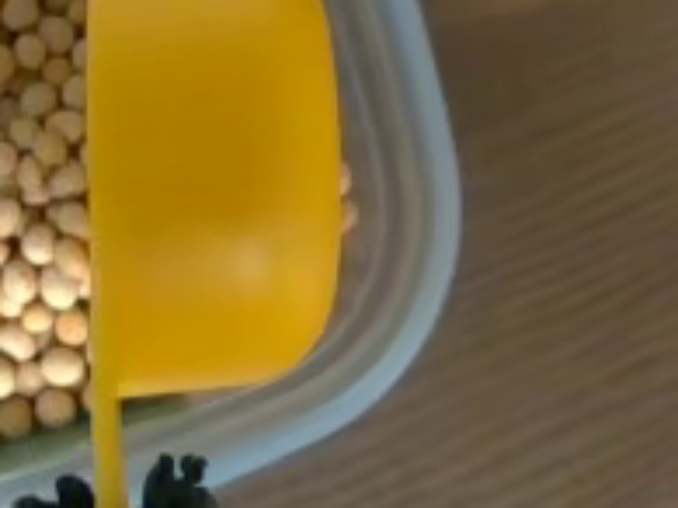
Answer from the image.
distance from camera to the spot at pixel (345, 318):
187 millimeters
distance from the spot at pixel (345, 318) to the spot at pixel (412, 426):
86 millimeters
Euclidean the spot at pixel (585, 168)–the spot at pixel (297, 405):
123 millimeters
